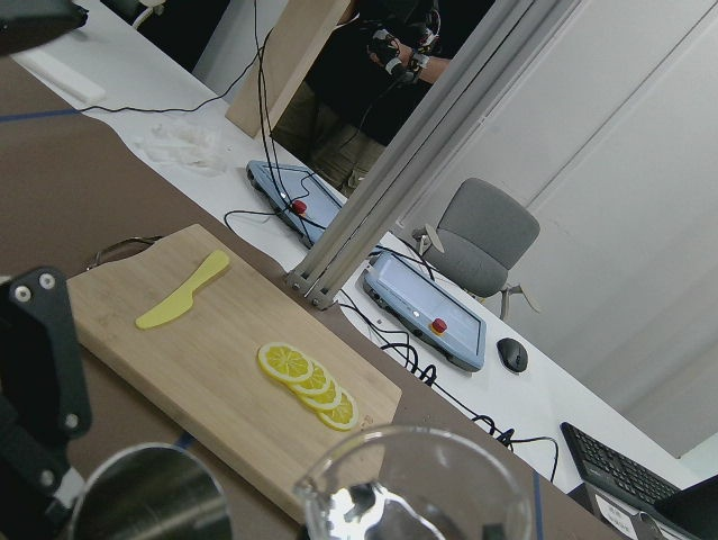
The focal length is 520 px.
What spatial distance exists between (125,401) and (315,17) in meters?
1.008

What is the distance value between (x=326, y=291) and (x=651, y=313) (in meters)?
2.356

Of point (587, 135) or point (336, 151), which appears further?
point (587, 135)

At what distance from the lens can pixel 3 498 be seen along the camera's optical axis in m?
0.153

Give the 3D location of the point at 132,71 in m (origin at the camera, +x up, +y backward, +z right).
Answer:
(0.445, -1.164, -0.509)

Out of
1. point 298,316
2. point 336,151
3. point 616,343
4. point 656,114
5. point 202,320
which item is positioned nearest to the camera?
point 202,320

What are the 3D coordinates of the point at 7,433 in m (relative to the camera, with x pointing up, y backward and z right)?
(-0.046, -0.147, -0.100)

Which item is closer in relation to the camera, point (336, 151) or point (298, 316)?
point (298, 316)

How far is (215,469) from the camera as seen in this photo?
0.426m

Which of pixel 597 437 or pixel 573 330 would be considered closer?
pixel 597 437

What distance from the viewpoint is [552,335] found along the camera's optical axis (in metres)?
2.702

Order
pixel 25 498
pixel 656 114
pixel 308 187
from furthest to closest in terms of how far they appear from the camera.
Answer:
pixel 656 114, pixel 308 187, pixel 25 498

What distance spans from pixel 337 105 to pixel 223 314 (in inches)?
45.35

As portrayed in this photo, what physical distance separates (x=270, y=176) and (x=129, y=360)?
736 millimetres

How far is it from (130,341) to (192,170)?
2.010 feet

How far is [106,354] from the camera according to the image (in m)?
0.430

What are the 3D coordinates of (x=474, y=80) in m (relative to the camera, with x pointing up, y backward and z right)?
(0.200, -0.548, 0.122)

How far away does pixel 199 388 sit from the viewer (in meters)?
0.454

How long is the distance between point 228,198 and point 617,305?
2.200 m

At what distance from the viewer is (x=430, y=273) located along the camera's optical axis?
1271mm

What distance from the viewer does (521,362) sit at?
1.195 metres

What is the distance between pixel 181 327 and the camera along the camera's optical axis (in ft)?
1.621

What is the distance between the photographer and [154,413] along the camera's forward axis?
43.0cm
